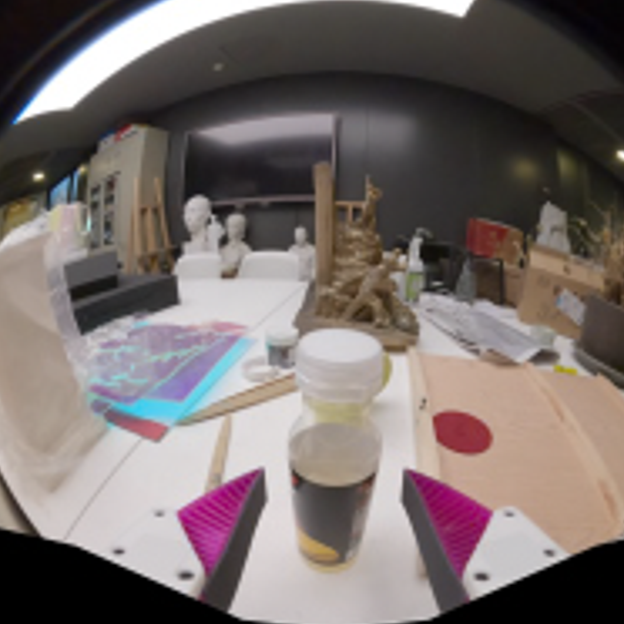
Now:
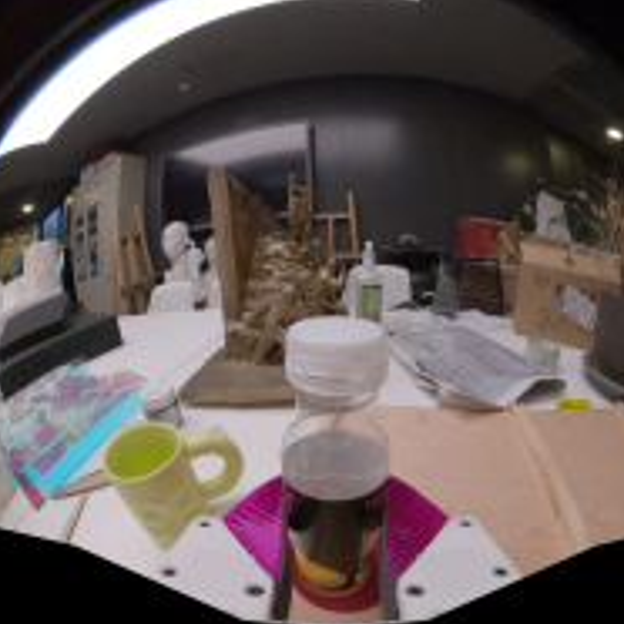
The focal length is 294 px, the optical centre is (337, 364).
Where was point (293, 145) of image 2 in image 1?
[320, 134]
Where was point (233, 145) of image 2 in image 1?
[260, 128]
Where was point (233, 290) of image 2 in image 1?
[328, 262]
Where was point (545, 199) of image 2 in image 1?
[549, 208]
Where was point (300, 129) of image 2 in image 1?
[328, 118]
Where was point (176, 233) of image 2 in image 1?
[199, 206]
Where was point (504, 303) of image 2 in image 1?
[504, 297]
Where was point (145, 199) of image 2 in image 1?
[166, 172]
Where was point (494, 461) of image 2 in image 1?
[520, 390]
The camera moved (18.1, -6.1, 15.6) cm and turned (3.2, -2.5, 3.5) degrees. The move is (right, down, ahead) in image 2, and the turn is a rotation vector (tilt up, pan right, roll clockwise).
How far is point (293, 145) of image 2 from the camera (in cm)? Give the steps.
In image 1: (320, 134)
Lens distortion: too large to triangulate
Estimated depth ≈ 187.0 cm
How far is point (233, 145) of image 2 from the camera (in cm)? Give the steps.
In image 1: (260, 128)
Lens distortion: too large to triangulate
Estimated depth ≈ 188.2 cm
